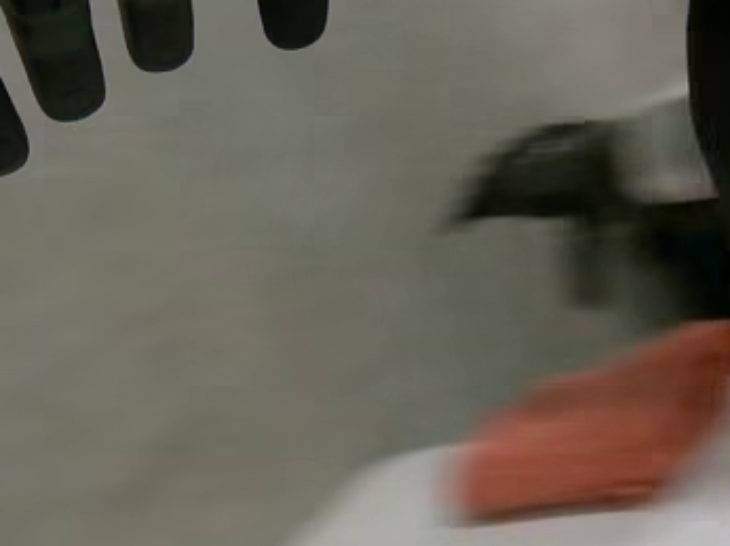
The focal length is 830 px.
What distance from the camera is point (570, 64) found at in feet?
5.710

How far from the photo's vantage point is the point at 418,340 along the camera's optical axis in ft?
3.631

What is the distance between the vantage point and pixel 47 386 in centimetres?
69.9

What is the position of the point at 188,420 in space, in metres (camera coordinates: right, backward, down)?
(-0.173, -0.797, 0.145)

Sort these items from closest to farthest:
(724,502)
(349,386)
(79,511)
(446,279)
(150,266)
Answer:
1. (724,502)
2. (79,511)
3. (150,266)
4. (349,386)
5. (446,279)

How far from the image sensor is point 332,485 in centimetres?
91.3

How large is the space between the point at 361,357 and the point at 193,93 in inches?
14.36

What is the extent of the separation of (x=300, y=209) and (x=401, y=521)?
39.9 cm

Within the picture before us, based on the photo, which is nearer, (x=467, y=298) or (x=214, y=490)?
(x=214, y=490)

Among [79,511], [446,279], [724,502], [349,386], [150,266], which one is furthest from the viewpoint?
[446,279]

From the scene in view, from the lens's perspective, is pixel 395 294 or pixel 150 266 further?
pixel 395 294

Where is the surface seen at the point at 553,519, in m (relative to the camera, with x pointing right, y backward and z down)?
(0.152, -0.658, 0.199)

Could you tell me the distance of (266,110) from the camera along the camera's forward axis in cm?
102.3

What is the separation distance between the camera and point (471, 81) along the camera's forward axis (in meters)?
1.413

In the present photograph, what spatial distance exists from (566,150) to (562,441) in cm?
24.3

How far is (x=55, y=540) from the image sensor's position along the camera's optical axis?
659 mm

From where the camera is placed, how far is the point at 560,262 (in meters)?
1.461

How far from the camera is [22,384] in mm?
684

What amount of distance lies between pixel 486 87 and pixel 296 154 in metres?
0.524

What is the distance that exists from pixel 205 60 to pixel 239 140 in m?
0.099

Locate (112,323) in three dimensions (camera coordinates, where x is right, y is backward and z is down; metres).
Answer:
(-0.238, -0.769, 0.048)

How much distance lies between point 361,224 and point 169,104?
30.1 centimetres
